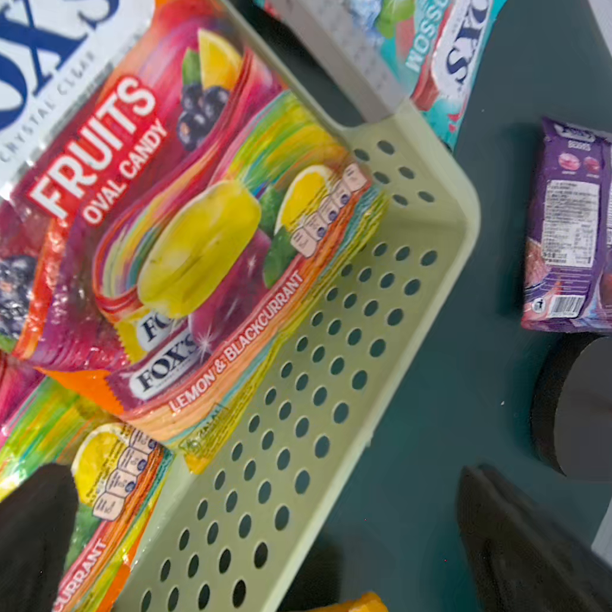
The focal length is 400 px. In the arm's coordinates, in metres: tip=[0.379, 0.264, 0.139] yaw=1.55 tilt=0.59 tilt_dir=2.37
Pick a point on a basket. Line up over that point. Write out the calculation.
Basket: pixel (237, 521)
Where the gripper would land: (194, 400)
Gap right in the picture ≈ 0.026 m
Gap up in the picture ≈ -0.063 m
Picture right, in the arm's axes = (cos(yaw), sin(yaw)) = (cos(1.55), sin(1.55)) = (0.021, 1.000)
Picture up, in the arm's axes = (-sin(yaw), cos(yaw)) = (-1.000, 0.021)
Move = gap right × picture right + gap up × picture up = 0.026 × (0.021, 1.000) + (-0.063) × (-1.000, 0.021) = (0.064, 0.025) m
Target = tip + move = (0.379, 0.264) + (0.064, 0.025) = (0.443, 0.289) m
Distance to move = √(0.064² + 0.025²) = 0.069 m
Lined up already (within 0.02 m)? 0.069 ≥ 0.02, so no
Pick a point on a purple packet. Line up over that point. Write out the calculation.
Purple packet: pixel (578, 238)
Where the gripper would land: (194, 400)
Gap right in the picture ≈ 0.326 m
Gap up in the picture ≈ 0.061 m
Picture right, in the arm's axes = (cos(yaw), sin(yaw)) = (cos(1.55), sin(1.55)) = (0.021, 1.000)
Picture up, in the arm's axes = (-sin(yaw), cos(yaw)) = (-1.000, 0.021)
Move = gap right × picture right + gap up × picture up = 0.326 × (0.021, 1.000) + 0.061 × (-1.000, 0.021) = (-0.054, 0.327) m
Target = tip + move = (0.379, 0.264) + (-0.054, 0.327) = (0.325, 0.591) m
Distance to move = √((-0.054)² + 0.327²) = 0.331 m
Lined up already (within 0.02 m)? 0.331 ≥ 0.02, so no
